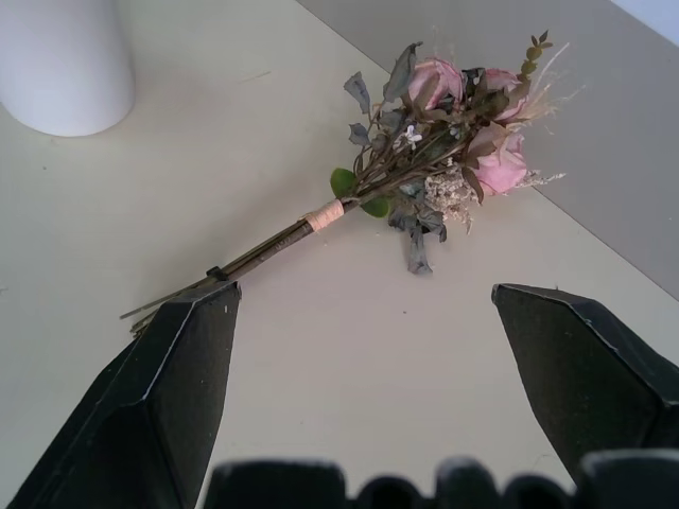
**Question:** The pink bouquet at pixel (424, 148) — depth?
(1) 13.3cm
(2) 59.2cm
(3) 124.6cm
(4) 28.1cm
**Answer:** 4

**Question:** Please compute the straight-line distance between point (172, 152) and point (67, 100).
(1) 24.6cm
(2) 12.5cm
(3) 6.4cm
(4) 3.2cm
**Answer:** 3

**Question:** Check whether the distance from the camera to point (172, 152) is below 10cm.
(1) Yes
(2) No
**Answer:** 2

